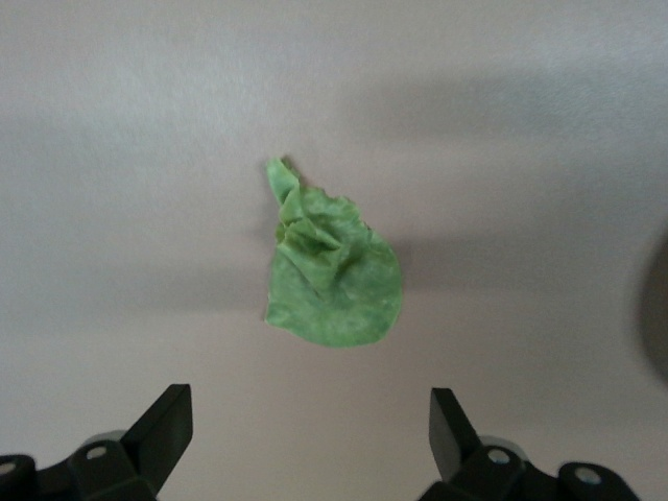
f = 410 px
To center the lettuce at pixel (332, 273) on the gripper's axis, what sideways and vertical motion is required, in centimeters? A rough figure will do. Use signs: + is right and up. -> (1, 4)
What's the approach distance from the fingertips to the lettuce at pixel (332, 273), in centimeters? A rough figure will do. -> 10
